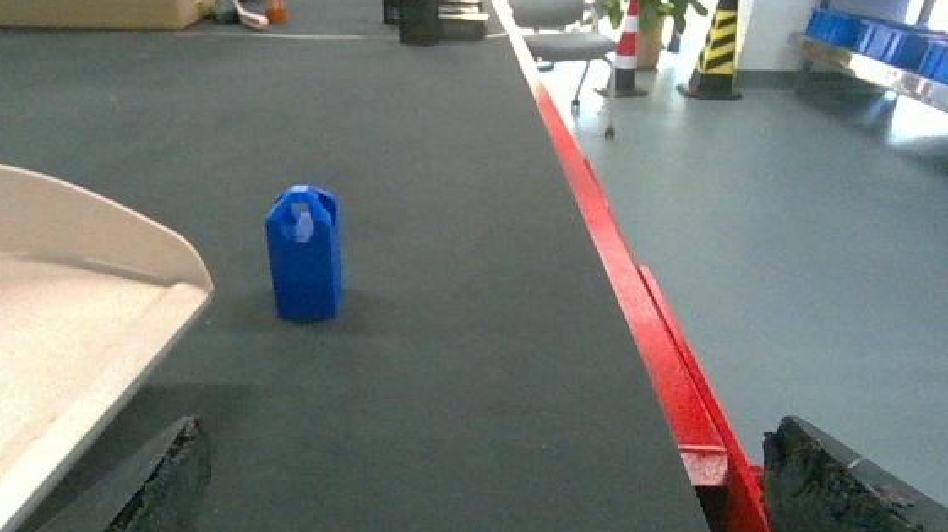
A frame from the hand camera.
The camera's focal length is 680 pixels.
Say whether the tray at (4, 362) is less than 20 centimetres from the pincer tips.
no
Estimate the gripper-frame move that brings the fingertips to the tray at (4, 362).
left: 22.9 centimetres; down: 13.7 centimetres; forward: 20.3 centimetres
